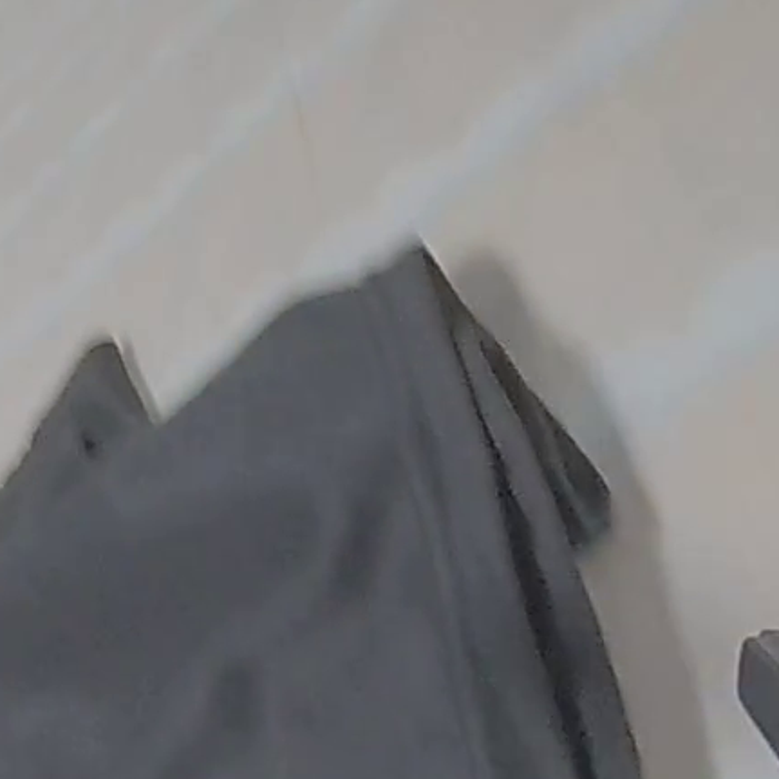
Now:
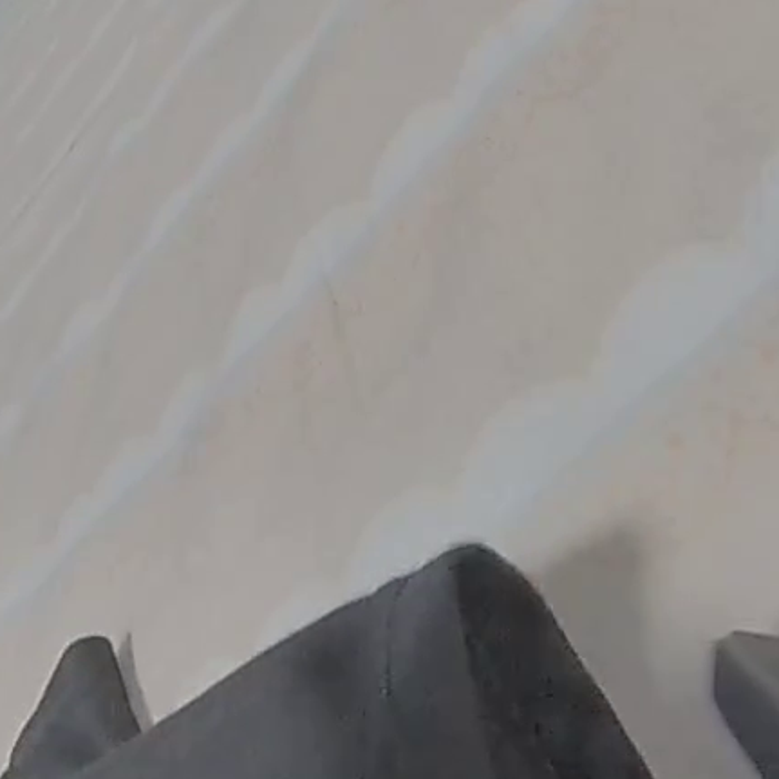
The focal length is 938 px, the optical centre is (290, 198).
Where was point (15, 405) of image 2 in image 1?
[24, 193]
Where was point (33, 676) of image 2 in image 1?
[45, 376]
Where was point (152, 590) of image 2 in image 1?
[151, 300]
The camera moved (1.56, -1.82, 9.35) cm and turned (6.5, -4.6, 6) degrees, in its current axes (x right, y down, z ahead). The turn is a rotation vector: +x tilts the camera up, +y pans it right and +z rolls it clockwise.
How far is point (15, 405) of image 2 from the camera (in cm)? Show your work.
Match in image 1: (24, 193)
Lens distortion: too large to triangulate
Estimated depth ≈ 32.5 cm
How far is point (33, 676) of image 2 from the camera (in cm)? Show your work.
Match in image 1: (45, 376)
Lens distortion: too large to triangulate
Estimated depth ≈ 22.4 cm
